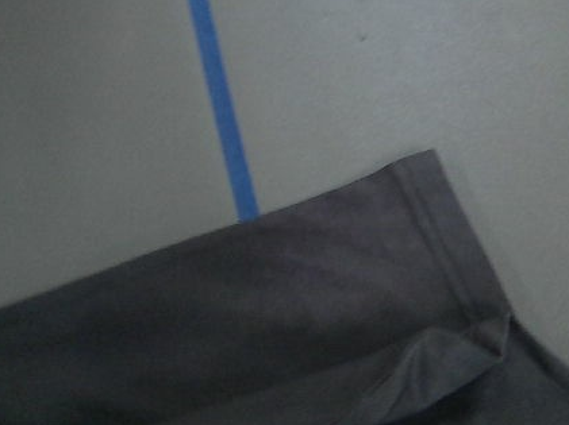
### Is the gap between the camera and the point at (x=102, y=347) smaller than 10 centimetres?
Nope.

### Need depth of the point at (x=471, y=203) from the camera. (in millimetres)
~277 millimetres.

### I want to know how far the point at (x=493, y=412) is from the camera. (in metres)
~0.255 metres.

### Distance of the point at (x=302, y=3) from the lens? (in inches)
~12.2 inches.

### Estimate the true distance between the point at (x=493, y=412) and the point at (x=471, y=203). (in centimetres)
~9.1 centimetres.

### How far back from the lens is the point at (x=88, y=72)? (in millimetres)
~303 millimetres.

